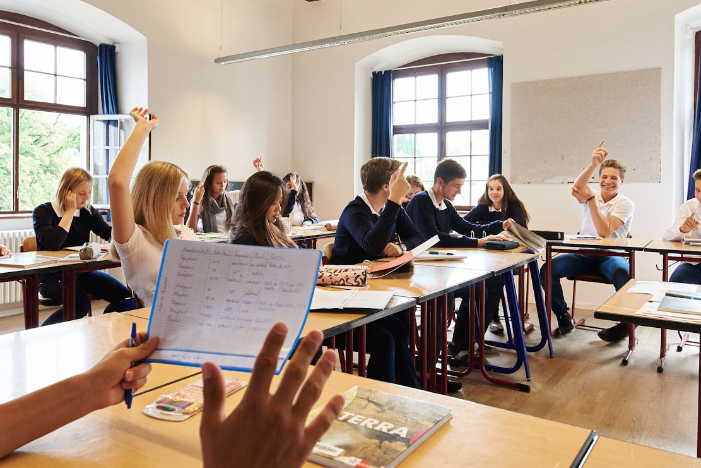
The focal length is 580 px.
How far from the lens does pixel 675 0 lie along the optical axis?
5666 mm

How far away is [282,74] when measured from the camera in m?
8.19

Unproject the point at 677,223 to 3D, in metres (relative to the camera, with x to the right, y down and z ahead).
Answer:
(2.65, -0.10, 4.78)

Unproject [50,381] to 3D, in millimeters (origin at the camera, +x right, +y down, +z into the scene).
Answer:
(-715, 347, 1382)

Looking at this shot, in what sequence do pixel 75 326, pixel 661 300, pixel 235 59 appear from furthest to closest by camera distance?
1. pixel 235 59
2. pixel 661 300
3. pixel 75 326

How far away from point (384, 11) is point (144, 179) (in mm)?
5488

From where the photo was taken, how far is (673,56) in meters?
5.71

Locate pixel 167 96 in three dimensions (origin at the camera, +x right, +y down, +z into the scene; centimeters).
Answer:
(-214, -161, 670)

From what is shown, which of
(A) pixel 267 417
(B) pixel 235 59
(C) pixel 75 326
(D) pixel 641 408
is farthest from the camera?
(B) pixel 235 59

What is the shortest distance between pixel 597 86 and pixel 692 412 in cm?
382

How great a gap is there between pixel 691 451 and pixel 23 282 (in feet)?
13.3

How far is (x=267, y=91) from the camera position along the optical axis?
8.00 metres

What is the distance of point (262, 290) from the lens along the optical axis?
0.99 metres

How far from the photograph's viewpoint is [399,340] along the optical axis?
3.11 meters

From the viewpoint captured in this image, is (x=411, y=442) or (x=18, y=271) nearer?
(x=411, y=442)

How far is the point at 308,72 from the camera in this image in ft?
26.8

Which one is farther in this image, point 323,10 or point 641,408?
point 323,10

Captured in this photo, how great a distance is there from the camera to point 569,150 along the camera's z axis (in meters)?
6.27

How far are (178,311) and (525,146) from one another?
6.04 metres

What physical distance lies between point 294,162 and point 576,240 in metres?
4.64

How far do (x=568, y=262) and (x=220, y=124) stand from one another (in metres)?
4.54

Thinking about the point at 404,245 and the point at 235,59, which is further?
the point at 235,59

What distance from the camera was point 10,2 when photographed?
18.9 feet
